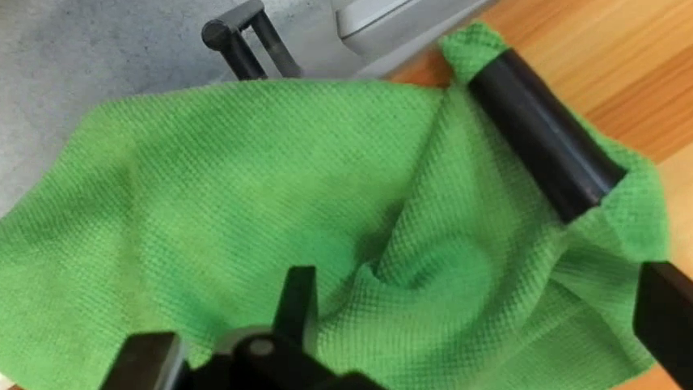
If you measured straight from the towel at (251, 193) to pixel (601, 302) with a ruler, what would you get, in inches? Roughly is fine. 5
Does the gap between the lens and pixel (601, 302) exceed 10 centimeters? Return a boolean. true
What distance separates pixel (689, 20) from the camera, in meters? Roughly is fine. 0.19
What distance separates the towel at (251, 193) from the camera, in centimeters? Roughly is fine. 18
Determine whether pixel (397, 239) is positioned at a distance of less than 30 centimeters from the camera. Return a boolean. true
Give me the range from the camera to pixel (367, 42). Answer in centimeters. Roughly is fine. 29
